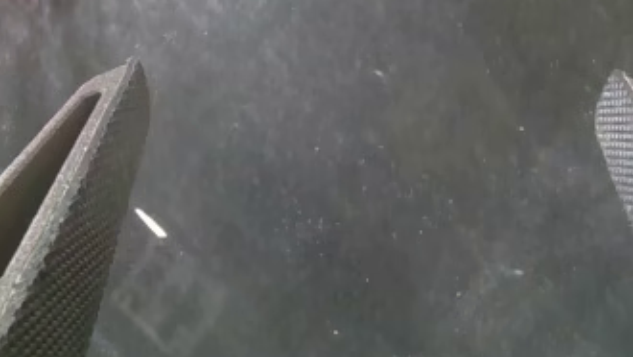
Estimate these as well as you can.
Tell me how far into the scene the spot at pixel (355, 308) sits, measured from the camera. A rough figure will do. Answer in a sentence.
It's roughly 11 inches from the lens.
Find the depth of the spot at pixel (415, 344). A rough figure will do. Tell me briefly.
Maybe 10 inches.
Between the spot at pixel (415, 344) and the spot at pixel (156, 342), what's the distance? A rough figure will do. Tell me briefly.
~5 inches
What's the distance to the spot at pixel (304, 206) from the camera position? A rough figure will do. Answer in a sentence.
It's about 11 inches away.
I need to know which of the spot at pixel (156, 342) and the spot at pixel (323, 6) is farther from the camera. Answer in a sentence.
I'd go with the spot at pixel (156, 342).
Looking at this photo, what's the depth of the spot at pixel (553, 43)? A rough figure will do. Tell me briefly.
Maybe 9 inches.
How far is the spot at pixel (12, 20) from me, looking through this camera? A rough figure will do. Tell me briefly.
Roughly 13 inches.
